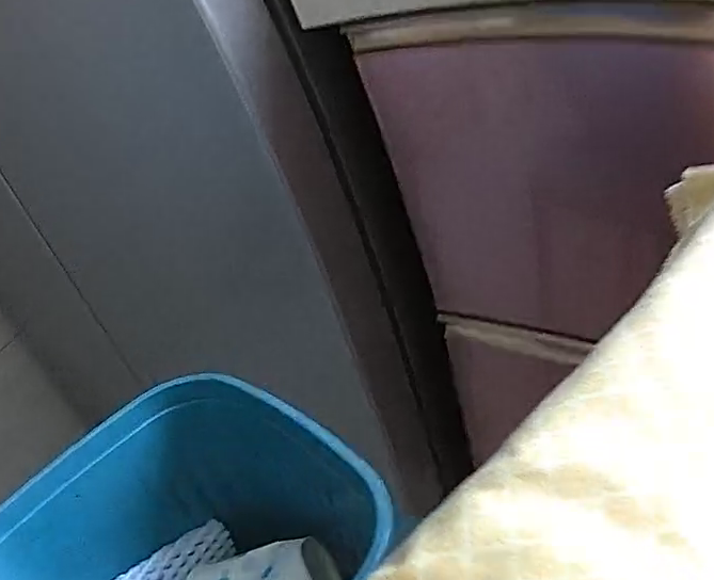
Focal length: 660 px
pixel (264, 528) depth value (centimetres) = 36.4
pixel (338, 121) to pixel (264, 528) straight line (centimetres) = 39.4
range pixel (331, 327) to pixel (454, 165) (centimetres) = 21.1
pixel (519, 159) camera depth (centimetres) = 53.6
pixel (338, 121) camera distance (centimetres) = 61.4
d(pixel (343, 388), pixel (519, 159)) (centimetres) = 33.5
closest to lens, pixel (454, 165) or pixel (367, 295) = pixel (454, 165)
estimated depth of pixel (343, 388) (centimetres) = 73.3
